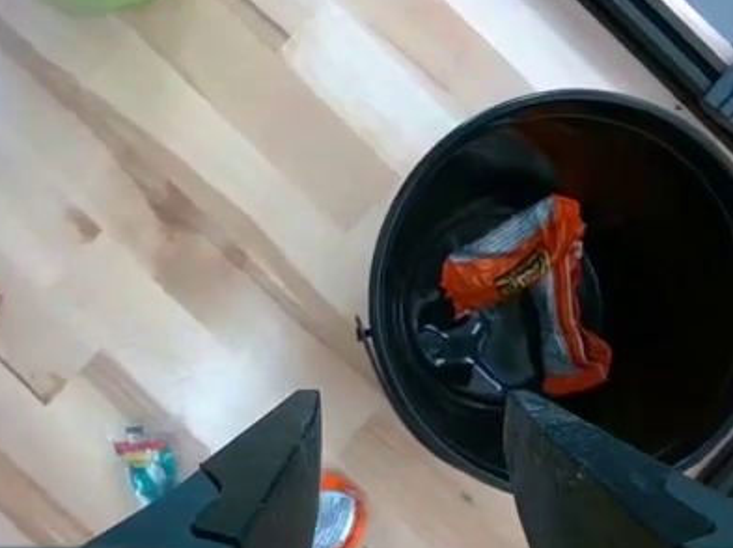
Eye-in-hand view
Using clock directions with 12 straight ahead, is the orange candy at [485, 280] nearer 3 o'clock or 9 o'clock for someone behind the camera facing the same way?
3 o'clock
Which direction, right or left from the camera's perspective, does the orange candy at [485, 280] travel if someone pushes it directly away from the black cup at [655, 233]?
Left
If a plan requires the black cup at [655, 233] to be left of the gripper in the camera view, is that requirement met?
No
